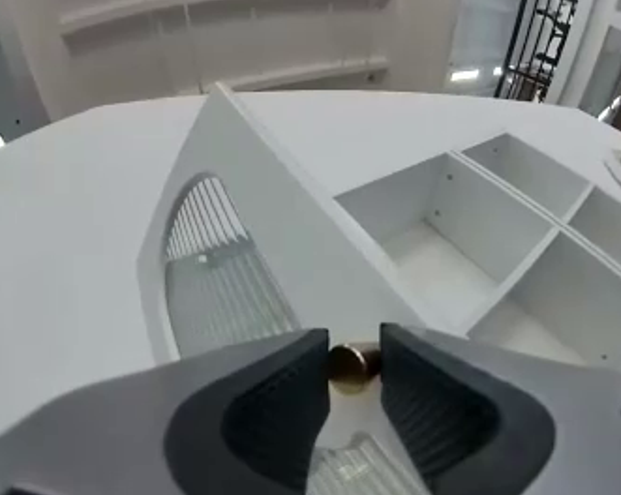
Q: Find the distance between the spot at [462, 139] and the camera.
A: That's 44.0 inches.
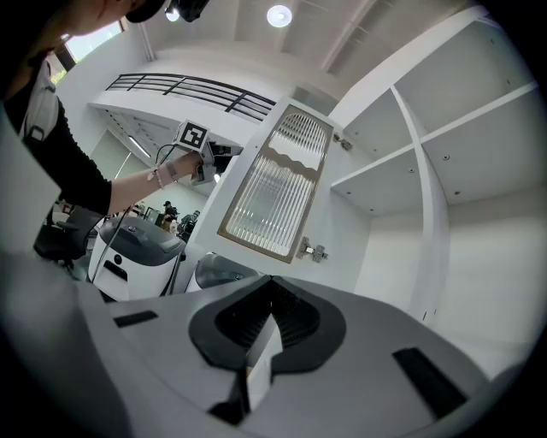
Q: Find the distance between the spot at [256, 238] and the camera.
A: That's 12.9 inches.
